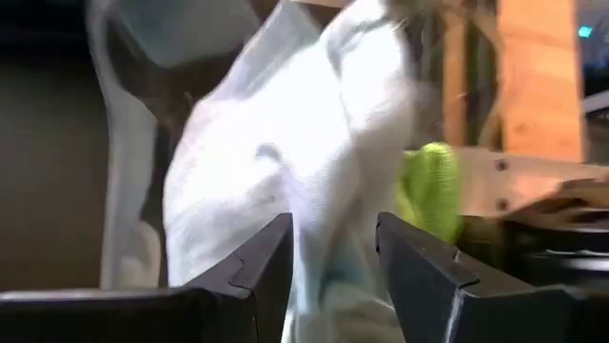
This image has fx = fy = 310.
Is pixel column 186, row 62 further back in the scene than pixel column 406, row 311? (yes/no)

Yes

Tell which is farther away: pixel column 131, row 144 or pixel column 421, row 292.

Pixel column 131, row 144

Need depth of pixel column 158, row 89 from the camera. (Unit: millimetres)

~207 millimetres

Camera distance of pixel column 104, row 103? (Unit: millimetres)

~197 millimetres

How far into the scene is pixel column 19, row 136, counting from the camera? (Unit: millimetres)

~183 millimetres

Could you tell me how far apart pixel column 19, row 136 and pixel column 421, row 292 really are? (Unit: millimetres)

~234 millimetres

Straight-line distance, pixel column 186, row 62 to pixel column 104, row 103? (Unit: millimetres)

~59 millimetres

